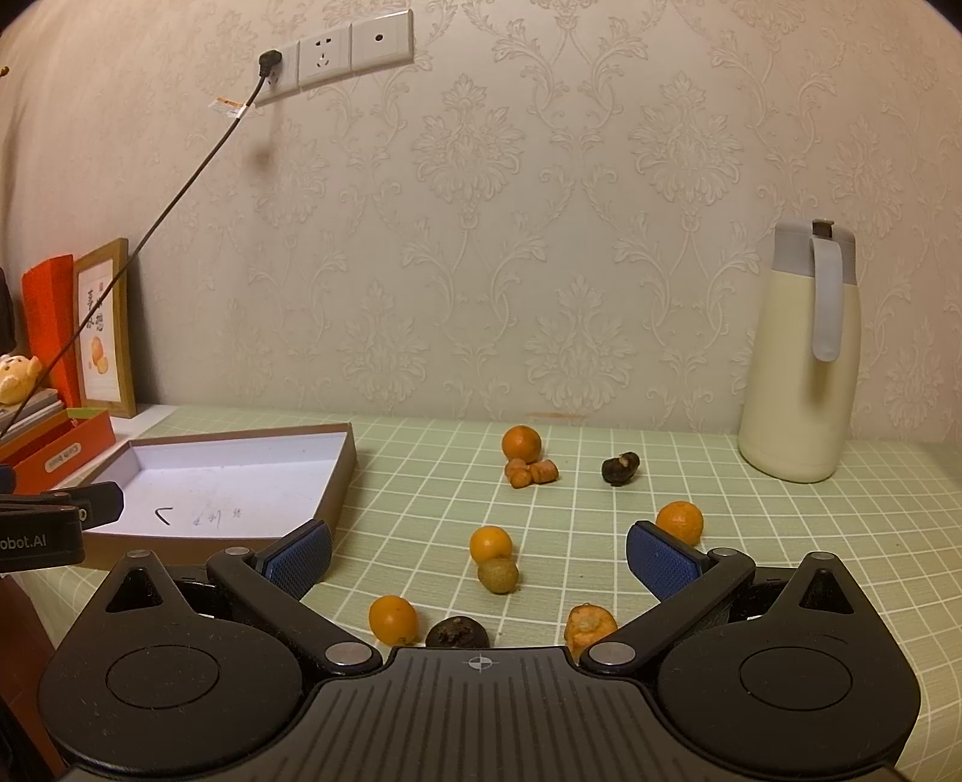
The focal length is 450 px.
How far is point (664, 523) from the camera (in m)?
0.328
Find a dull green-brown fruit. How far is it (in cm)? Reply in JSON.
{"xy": [496, 574], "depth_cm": 29.5}
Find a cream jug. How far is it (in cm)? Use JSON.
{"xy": [803, 373], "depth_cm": 35.5}
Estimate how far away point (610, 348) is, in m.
0.534
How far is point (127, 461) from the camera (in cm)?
45.5
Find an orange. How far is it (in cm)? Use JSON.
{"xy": [679, 517], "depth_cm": 32.1}
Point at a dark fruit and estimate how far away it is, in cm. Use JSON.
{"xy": [459, 631], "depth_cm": 24.1}
